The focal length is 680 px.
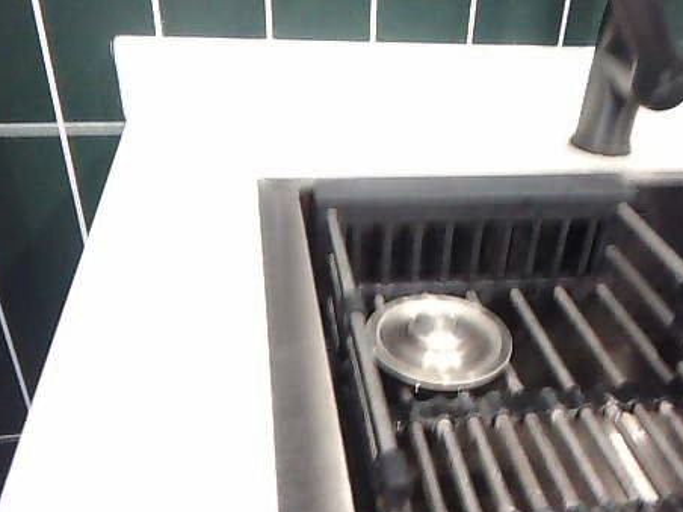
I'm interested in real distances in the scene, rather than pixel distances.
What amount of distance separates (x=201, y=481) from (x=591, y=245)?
1.043 feet

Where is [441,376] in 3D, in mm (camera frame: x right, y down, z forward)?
(54, 65, 365)

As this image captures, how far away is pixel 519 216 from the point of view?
0.434 m

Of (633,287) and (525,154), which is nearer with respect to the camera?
(633,287)

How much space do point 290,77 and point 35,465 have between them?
1.199 ft

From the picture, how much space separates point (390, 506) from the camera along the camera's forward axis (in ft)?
0.792

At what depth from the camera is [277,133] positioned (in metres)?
0.521

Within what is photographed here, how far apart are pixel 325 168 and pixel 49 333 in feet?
1.016

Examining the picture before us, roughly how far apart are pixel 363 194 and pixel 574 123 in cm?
23.5

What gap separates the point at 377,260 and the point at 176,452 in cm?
22.6

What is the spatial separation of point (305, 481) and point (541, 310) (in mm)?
280

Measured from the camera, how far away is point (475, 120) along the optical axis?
0.560 m

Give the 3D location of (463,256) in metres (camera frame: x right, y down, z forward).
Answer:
(0.080, 0.000, 0.447)

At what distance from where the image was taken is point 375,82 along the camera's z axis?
0.543 metres

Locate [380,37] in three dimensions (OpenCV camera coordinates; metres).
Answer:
(0.030, -0.168, 0.538)

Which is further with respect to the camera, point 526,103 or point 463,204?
point 526,103

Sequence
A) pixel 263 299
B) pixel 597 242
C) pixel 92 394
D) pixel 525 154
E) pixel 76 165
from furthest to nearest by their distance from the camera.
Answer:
pixel 76 165 > pixel 525 154 > pixel 597 242 > pixel 263 299 > pixel 92 394

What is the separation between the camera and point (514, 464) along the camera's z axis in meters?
0.327

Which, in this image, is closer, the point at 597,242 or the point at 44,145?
the point at 597,242

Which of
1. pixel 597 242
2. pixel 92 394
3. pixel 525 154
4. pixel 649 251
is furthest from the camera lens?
pixel 525 154

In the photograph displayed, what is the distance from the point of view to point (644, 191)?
461 mm

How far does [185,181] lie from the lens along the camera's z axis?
0.442 metres

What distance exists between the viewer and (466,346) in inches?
15.29
